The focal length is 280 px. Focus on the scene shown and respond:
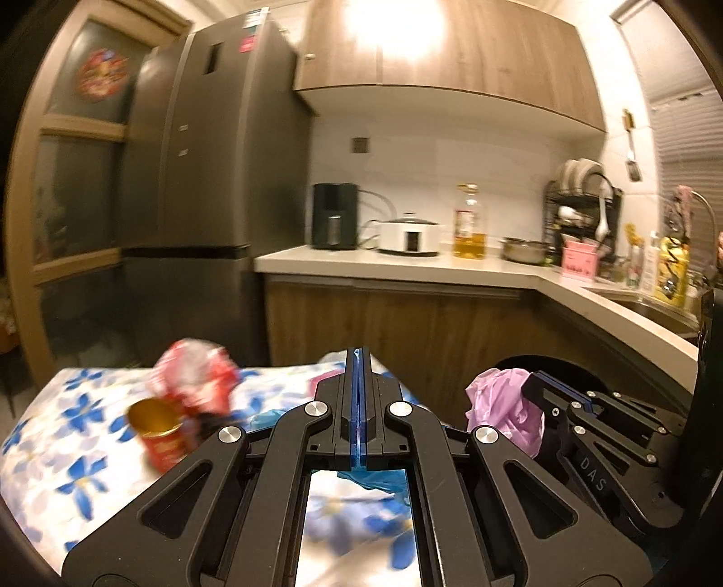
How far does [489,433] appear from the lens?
64 mm

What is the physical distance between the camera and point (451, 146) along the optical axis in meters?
1.243

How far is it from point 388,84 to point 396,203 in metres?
0.608

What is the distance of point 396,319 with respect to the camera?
0.906 metres

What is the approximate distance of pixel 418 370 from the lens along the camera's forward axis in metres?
0.937

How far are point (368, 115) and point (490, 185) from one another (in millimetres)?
748

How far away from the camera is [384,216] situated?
1.353 m

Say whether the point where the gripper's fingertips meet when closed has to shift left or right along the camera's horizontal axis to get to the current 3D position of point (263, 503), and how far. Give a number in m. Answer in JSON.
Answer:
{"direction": "left", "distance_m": 0.020}

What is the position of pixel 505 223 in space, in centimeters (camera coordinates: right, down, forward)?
(78.4, -34.2, 129.1)

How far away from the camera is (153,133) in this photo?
733 millimetres

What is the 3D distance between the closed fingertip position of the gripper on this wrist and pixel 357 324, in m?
0.803

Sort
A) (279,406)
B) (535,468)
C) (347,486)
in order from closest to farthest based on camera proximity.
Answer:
1. (535,468)
2. (347,486)
3. (279,406)

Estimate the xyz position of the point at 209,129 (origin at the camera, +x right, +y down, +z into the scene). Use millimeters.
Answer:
(-496, -526, 705)

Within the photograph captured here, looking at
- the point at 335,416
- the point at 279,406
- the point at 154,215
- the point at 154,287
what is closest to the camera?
the point at 335,416

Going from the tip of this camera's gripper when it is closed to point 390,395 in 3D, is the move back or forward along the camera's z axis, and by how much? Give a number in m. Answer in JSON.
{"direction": "back", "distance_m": 0.039}

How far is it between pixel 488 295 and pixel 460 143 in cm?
87.8

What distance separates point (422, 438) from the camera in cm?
6.5

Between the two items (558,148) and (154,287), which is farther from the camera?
(558,148)

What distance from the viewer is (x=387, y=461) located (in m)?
0.066

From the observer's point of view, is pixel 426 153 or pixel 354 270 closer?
pixel 354 270

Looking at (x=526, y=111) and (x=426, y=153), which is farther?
(x=426, y=153)

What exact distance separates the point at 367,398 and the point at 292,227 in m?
1.210

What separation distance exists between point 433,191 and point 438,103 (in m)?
0.459

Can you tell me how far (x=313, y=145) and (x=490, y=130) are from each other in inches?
38.05

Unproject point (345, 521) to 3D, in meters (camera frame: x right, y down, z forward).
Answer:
(-0.013, 0.232, 0.198)

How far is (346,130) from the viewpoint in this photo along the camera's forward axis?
4.251 feet

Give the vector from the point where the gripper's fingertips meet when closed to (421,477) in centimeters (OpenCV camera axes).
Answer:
(1.5, 1.0, -7.8)
